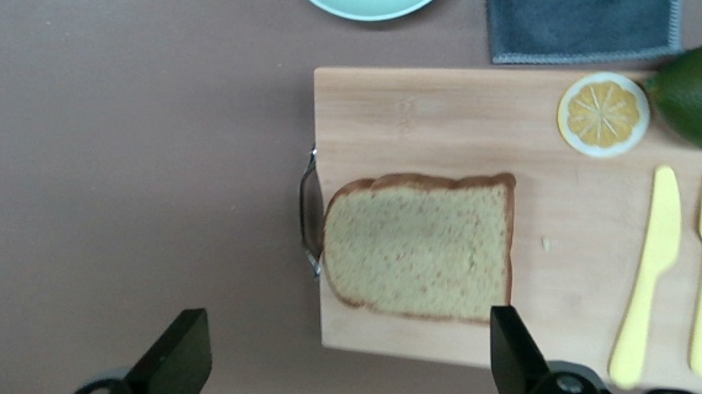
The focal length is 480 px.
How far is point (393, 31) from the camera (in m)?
0.35
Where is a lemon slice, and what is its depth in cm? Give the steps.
Pixel: (605, 110)
Endpoints: (558, 114), (649, 114)
Size in the image = 649 - 558 = 91 px
Actual size: about 5.8 cm
Distance = focal length * actual size / size in the image = 480 * 5.8 / 91 = 30.6 cm
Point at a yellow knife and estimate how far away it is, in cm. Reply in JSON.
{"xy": [663, 241], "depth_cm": 33.3}
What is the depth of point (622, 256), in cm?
34.3
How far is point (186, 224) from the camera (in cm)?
42.0
